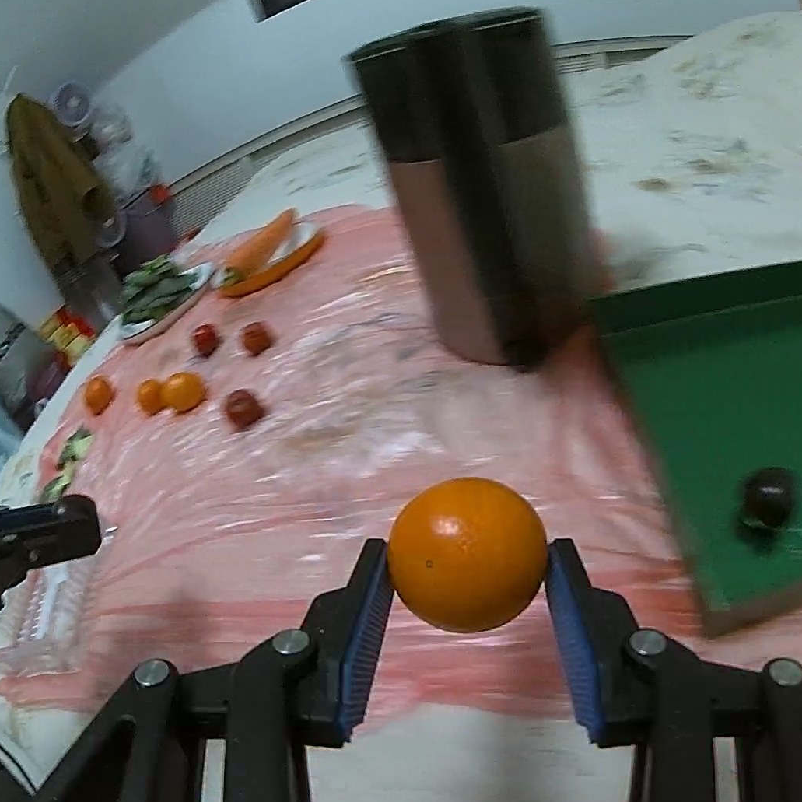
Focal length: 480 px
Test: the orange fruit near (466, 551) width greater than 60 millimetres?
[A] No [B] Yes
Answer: A
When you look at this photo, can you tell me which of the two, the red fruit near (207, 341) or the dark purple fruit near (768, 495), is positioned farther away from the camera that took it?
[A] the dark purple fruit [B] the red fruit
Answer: B
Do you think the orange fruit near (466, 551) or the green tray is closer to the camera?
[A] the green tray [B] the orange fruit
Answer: B
